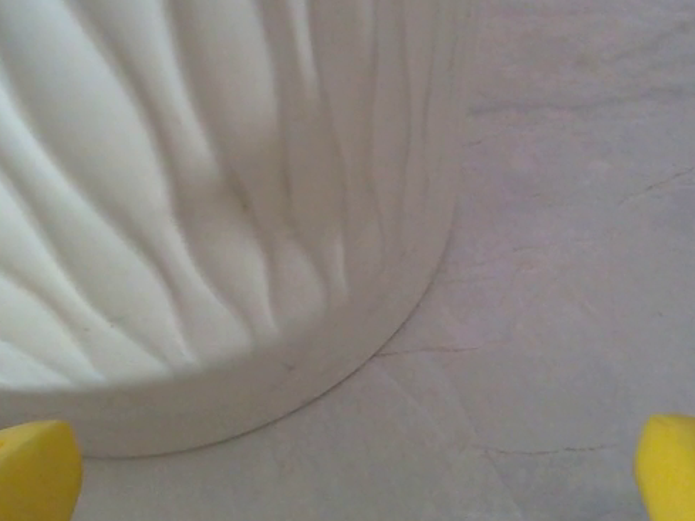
How far is point (x=201, y=92) from where the picture was taken? Give it in mm. No need to be exact.
=> around 75 mm
Could you estimate how far point (x=383, y=510) is from the camera? Give it in mm. No need to be exact.
=> around 154 mm
At what distance from the camera does point (x=620, y=264) appear? Give it in mm. No need to be exact.
=> around 194 mm
